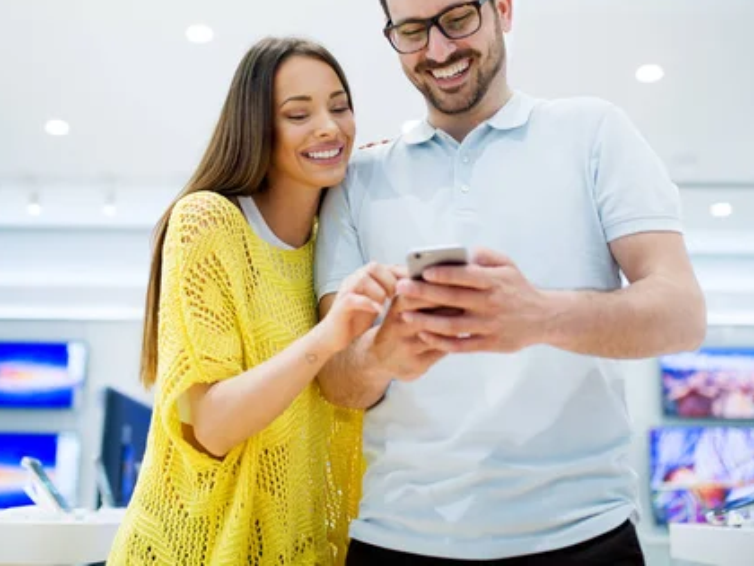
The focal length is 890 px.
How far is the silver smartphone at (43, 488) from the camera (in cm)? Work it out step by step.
Edge pixels: (25, 456), (64, 513)
True size across the view ≈ 24.0 cm
Size in the image = √((64 - 25)² + (513 - 456)²) = 69 px
Distance = focal length × true size / size in the image = 890 × 24.0 / 69 = 309.6 cm
